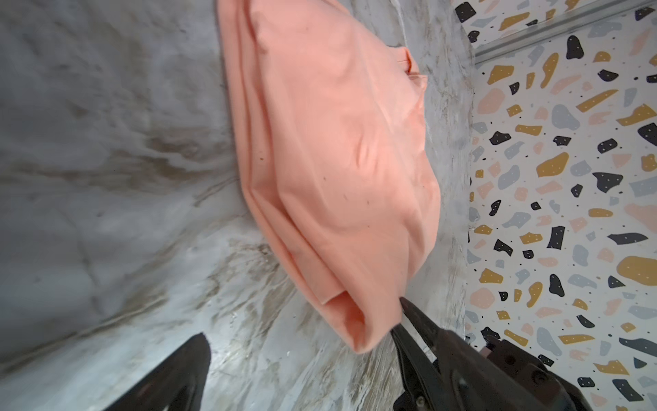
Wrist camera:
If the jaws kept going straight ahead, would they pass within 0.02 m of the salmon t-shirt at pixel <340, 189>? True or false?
False.
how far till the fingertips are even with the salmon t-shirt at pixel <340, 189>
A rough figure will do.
0.09 m or so.
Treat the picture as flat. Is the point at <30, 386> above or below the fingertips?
In the picture, the point at <30, 386> is below the fingertips.
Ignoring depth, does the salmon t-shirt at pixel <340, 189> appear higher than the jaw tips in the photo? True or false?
True.
